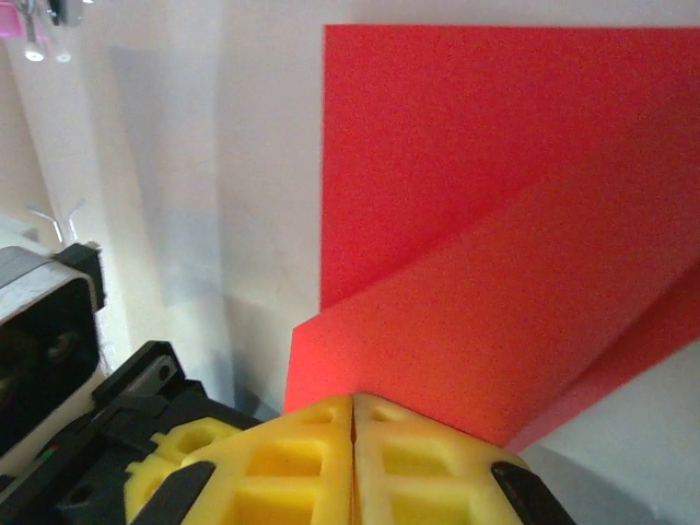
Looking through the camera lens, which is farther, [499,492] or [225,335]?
[225,335]

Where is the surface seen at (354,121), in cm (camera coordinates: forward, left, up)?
(8.3, -0.1, 2.7)

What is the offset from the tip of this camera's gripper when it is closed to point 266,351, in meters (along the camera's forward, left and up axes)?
(0.062, 0.031, 0.001)

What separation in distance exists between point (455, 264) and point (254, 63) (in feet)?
0.276

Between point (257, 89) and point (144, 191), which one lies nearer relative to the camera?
point (257, 89)

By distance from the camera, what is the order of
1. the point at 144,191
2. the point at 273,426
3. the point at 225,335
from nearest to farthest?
the point at 273,426
the point at 225,335
the point at 144,191

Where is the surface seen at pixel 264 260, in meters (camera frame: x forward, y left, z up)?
(0.140, 0.027, 0.001)

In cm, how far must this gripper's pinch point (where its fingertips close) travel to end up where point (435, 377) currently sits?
2.6

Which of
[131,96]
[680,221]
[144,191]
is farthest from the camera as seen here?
[144,191]

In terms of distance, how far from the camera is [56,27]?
296 millimetres

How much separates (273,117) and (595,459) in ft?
0.341

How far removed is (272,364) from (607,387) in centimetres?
11.4

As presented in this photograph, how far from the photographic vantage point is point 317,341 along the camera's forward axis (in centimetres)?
9.8

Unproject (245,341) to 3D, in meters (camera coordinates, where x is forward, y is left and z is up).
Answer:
(0.168, 0.040, -0.031)

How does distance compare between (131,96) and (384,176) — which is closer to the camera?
(384,176)

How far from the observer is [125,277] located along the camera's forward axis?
0.317m

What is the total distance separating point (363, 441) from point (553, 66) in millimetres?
62

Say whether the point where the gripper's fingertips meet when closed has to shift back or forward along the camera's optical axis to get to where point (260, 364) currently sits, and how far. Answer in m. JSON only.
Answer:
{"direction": "forward", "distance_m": 0.068}

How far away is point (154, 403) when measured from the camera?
0.497ft

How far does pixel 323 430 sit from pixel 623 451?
0.047 metres

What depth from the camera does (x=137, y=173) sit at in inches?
8.96

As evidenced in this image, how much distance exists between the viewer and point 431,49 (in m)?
0.068

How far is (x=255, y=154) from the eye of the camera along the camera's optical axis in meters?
0.128

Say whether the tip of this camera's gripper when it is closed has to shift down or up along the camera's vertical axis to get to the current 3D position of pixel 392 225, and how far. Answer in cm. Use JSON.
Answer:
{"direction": "up", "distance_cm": 4.1}

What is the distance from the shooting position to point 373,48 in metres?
0.075

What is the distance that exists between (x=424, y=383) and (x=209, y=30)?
0.400ft

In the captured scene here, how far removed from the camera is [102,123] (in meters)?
0.261
